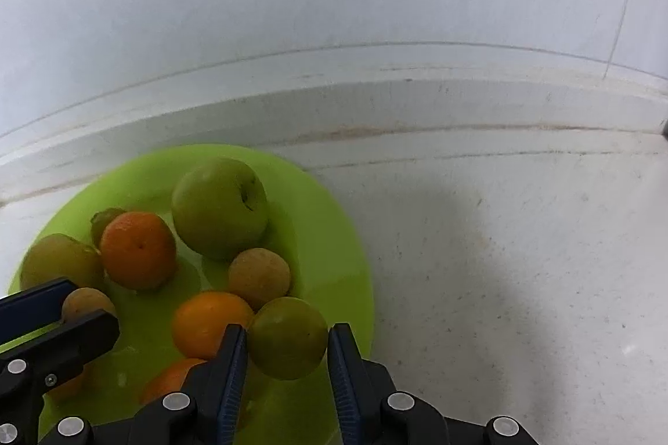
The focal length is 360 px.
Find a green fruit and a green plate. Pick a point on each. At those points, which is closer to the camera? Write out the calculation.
Green fruit: pixel (219, 201), depth: about 15.9 cm
Green plate: pixel (293, 423), depth: about 12.8 cm
Comparison: 12.8 < 15.9
Closer: green plate
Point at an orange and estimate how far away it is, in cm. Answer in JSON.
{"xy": [138, 243], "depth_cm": 16.4}
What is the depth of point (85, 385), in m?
0.155
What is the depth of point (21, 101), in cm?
20.8
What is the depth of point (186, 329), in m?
0.142
